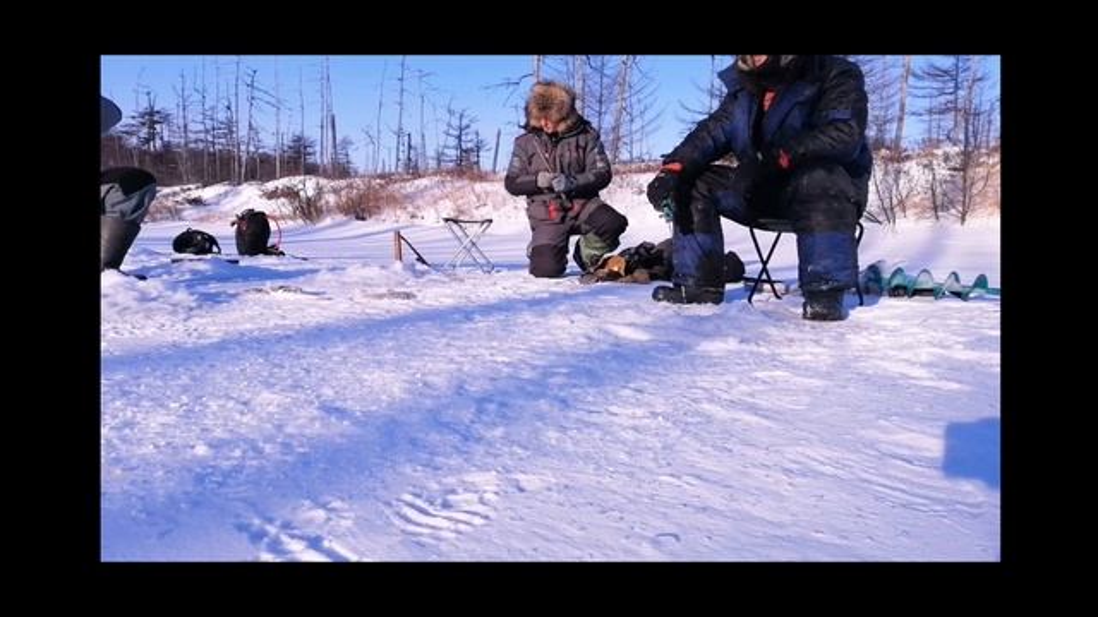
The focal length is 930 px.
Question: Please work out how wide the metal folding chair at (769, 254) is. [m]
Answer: roughly 0.33 meters

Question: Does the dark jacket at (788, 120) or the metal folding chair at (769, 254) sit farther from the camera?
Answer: the metal folding chair

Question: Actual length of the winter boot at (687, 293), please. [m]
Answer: roughly 0.29 meters

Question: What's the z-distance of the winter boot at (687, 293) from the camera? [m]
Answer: roughly 3.85 meters

